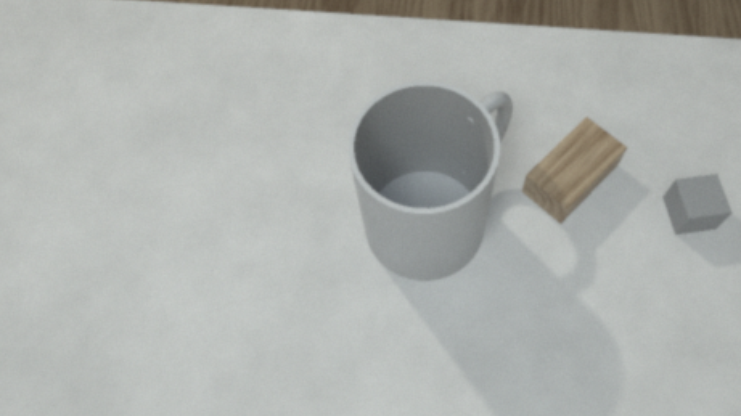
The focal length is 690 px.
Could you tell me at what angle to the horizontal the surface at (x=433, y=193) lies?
about 0°

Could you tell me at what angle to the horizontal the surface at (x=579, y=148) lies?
about 0°

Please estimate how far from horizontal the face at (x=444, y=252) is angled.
about 90°

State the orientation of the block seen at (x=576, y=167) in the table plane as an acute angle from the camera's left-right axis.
about 44°

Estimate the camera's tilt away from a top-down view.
about 25°

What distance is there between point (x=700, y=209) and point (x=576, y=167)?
about 8.5 cm

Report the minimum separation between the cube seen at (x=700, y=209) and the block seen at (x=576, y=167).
about 3.8 cm

